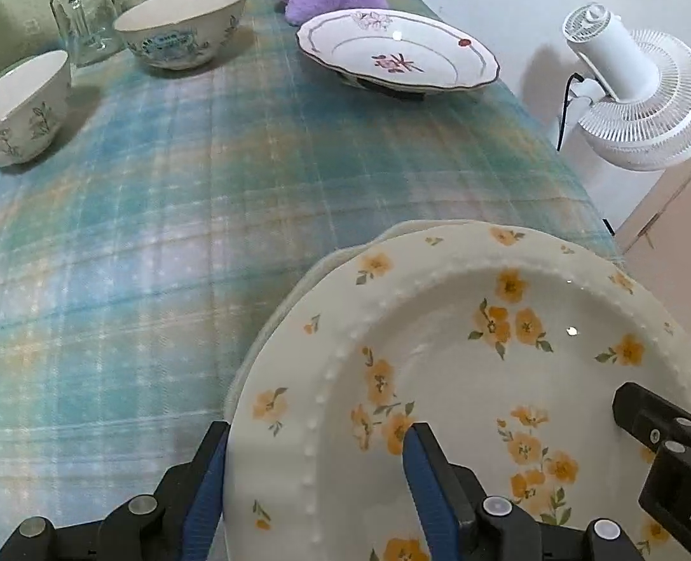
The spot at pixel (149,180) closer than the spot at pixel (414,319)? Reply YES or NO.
NO
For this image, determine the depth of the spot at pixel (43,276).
Close to 0.19 m.
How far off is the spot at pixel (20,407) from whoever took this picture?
It's 0.15 m away.
